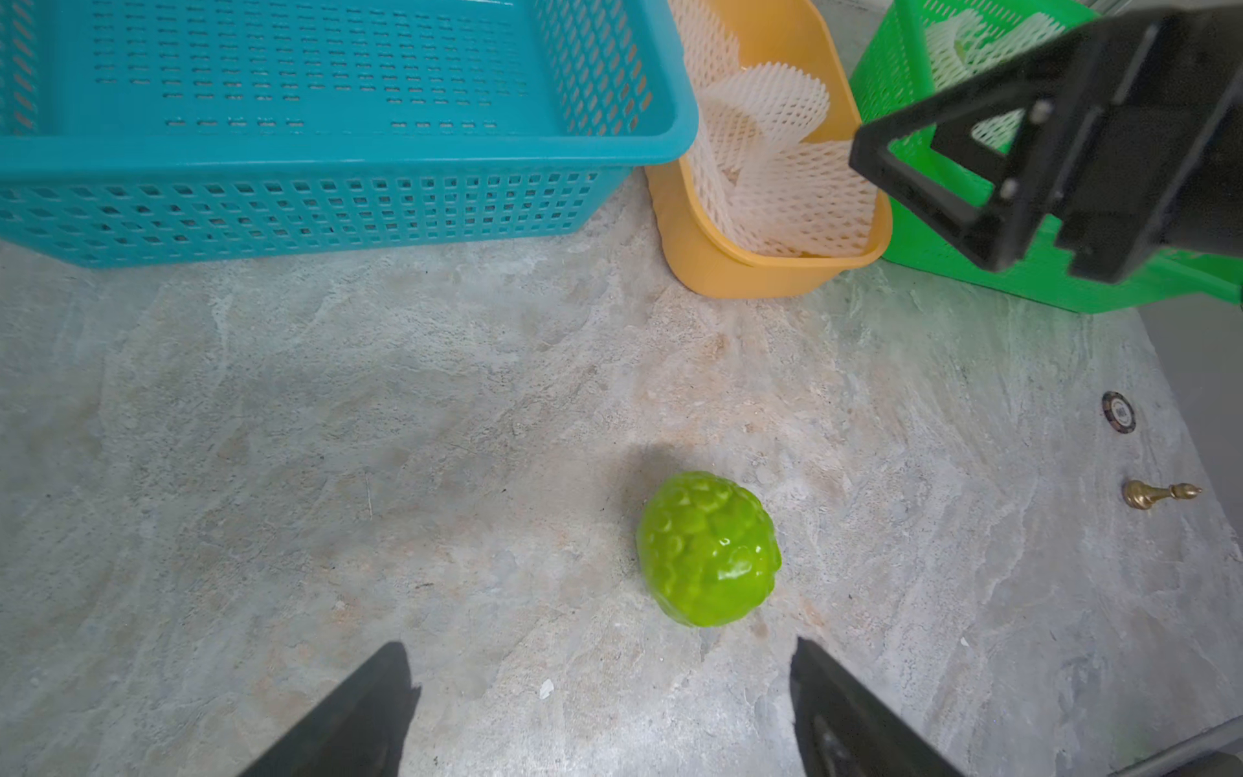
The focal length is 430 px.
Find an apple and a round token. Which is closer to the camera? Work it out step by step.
Apple: at (707, 548), depth ≈ 20.5 cm
Round token: at (1118, 412), depth ≈ 42.0 cm
Depths: 20.5 < 42.0
Closer to the camera: apple
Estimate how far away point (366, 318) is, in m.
0.250
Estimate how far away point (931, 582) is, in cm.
31.4
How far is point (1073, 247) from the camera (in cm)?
15.5
